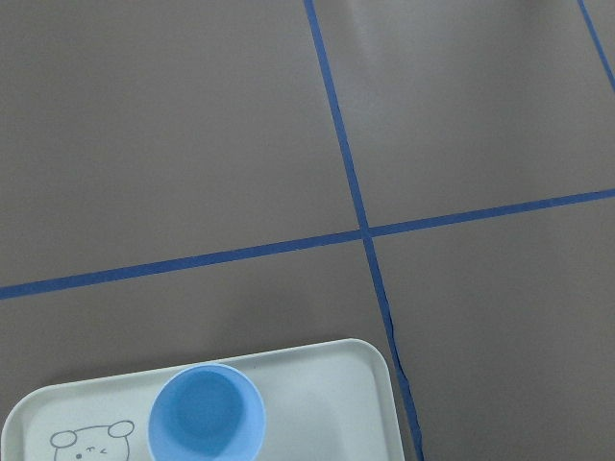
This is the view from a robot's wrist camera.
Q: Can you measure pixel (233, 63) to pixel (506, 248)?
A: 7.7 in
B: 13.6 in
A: B
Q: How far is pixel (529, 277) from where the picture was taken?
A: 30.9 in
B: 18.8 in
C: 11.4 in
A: B
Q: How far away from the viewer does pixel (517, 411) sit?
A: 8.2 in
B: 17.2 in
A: B
